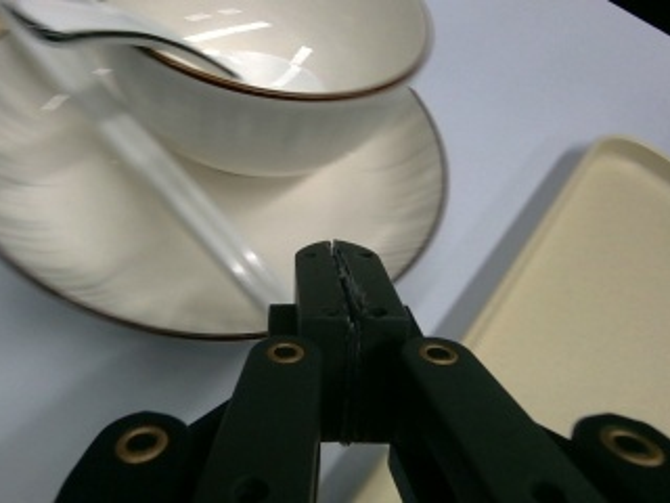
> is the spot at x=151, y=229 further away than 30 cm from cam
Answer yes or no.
No
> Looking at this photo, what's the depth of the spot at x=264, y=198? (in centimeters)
18
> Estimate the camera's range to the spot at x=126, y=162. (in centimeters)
17
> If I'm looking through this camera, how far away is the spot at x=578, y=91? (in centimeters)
32
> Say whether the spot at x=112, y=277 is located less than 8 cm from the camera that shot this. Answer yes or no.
No
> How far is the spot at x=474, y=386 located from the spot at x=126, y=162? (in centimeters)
16
